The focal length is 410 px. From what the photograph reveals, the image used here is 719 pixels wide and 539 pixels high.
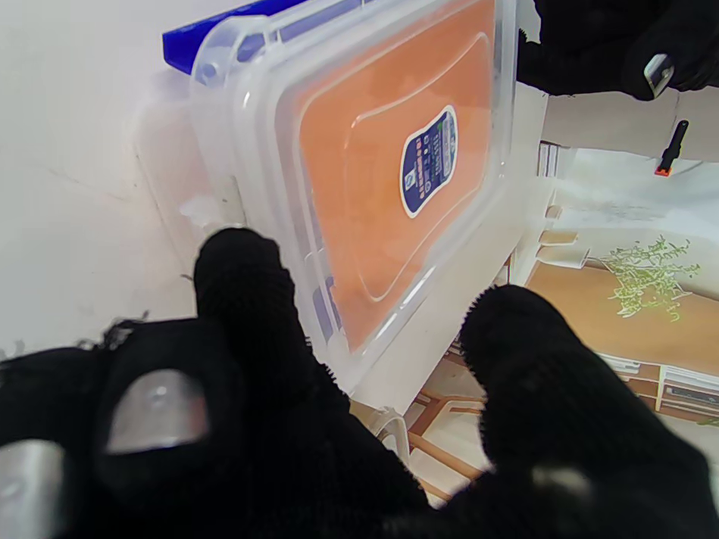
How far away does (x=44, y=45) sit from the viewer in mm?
118

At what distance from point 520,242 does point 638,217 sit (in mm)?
206

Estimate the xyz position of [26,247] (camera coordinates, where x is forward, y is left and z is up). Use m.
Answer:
(0.126, 0.113, 0.008)

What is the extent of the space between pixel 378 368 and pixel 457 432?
0.272m

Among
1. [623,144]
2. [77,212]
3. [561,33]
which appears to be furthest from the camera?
[623,144]

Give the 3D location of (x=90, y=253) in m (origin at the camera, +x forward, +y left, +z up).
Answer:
(0.145, 0.103, 0.006)

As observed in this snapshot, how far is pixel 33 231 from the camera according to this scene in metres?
0.127

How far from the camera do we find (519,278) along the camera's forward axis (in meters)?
0.776

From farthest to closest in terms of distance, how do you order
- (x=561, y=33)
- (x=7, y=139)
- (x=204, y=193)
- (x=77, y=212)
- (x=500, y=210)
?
(x=500, y=210), (x=561, y=33), (x=204, y=193), (x=77, y=212), (x=7, y=139)

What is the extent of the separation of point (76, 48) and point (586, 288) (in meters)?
0.803

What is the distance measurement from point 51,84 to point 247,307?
0.115 m

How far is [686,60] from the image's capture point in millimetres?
200

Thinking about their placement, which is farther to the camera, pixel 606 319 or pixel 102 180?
pixel 606 319

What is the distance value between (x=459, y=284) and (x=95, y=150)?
47.6 cm

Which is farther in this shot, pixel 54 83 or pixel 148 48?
pixel 148 48

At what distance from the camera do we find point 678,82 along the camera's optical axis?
0.676 feet

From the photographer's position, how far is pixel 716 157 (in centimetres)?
88.2

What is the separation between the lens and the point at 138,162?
6.04 inches

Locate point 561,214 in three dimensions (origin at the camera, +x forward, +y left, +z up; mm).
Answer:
(890, -396, 108)

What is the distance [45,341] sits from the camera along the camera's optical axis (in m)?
0.138

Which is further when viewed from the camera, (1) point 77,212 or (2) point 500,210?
(2) point 500,210

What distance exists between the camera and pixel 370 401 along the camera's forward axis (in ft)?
1.345

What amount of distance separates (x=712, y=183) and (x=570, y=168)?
227 millimetres
